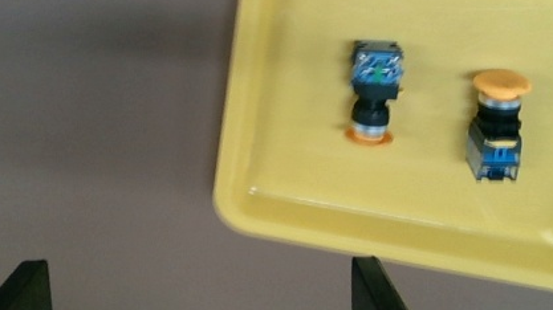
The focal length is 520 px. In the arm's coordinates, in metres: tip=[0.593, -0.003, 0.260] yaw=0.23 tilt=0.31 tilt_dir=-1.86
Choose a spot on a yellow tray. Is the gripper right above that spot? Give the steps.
Yellow tray: at (466, 11)
Going straight down, the gripper lands at: (268, 35)
Error right in the picture ≈ 0.146 m
Error up in the picture ≈ 0.021 m
Picture right, in the arm's axes = (cos(yaw), sin(yaw)) = (cos(0.23), sin(0.23)) = (0.974, 0.228)
Picture up, in the arm's axes = (-sin(yaw), cos(yaw)) = (-0.228, 0.974)
Move = error right × picture right + error up × picture up = 0.146 × (0.974, 0.228) + 0.021 × (-0.228, 0.974) = (0.137, 0.054) m
New position = tip + move = (0.593, -0.003) + (0.137, 0.054) = (0.730, 0.051) m
Distance to move = √(0.137² + 0.054²) = 0.147 m
Lined up (within 0.02 m)? 0.147 ≥ 0.02, so no
